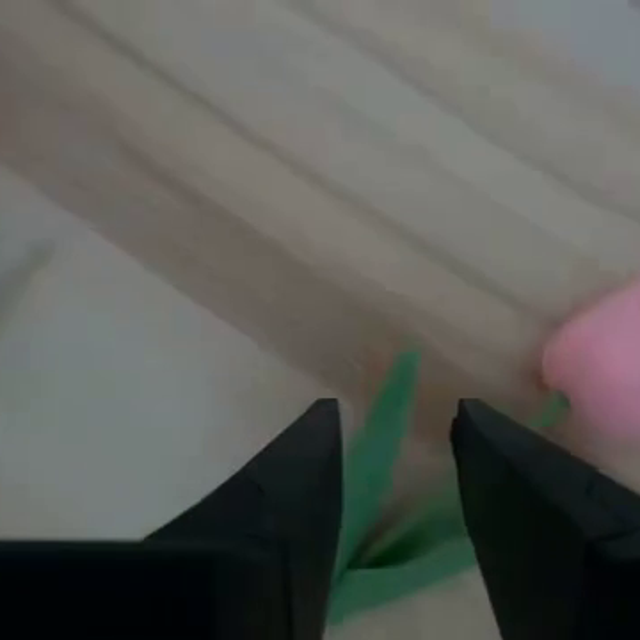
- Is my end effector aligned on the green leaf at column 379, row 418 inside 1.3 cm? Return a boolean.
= false
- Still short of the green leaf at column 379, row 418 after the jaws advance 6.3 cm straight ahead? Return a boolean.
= false
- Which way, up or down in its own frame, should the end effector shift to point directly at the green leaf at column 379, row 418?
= down
